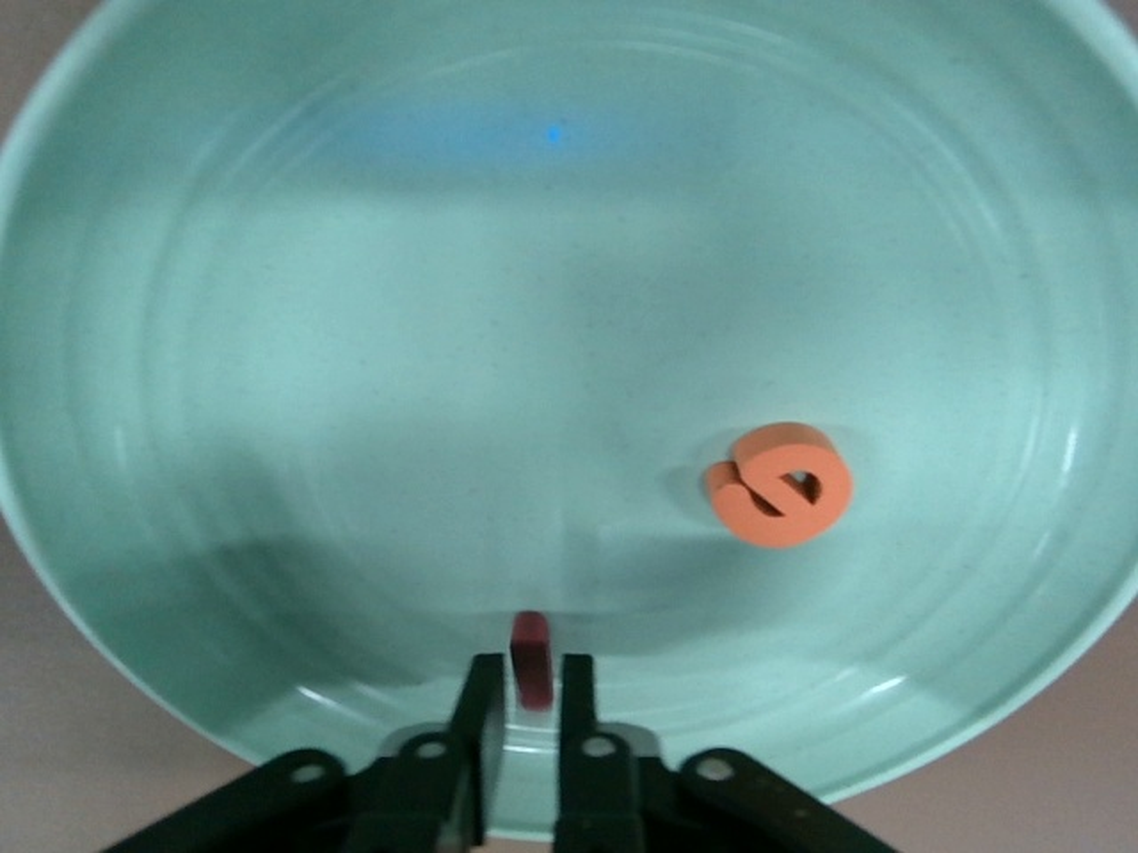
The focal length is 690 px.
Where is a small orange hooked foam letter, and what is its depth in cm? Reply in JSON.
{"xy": [785, 489], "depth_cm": 13.0}
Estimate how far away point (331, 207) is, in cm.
10.1
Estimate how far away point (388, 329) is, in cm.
11.5
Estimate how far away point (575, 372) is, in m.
0.12
